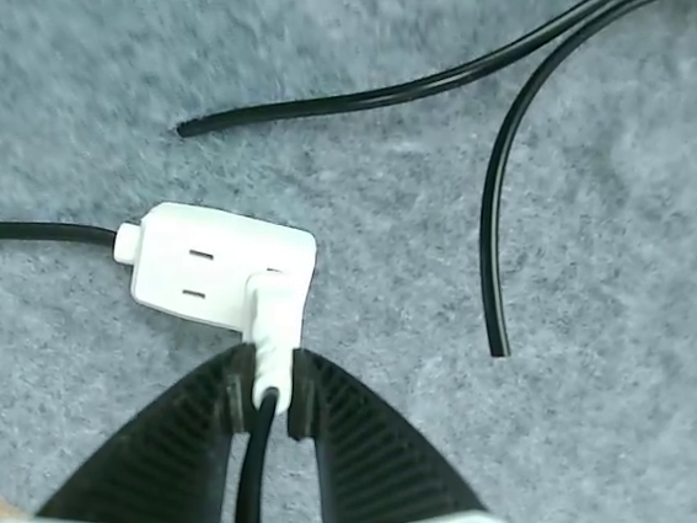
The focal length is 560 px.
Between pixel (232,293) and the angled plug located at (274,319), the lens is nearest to the angled plug located at (274,319).
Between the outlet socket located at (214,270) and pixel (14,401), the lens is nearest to the outlet socket located at (214,270).
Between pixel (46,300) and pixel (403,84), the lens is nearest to pixel (403,84).
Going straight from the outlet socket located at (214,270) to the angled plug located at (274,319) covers 32 millimeters.
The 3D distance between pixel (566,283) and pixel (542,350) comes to 24 millimeters.
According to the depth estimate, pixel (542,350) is 191 millimeters from the camera.
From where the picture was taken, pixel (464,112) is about 169 millimeters away.
